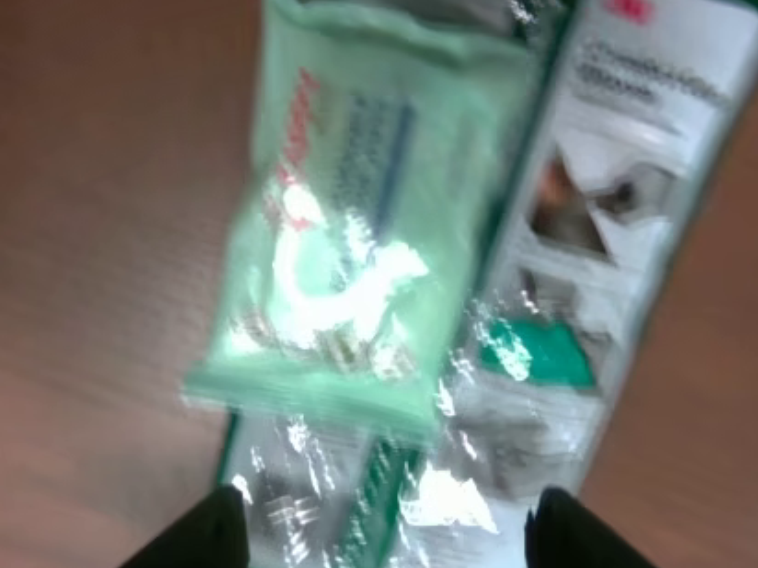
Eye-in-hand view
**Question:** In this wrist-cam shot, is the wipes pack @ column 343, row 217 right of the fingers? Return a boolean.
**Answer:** False

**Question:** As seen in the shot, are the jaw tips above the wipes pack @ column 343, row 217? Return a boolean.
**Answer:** False.

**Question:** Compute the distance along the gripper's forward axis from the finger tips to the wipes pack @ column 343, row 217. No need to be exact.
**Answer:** Roughly 4 in.

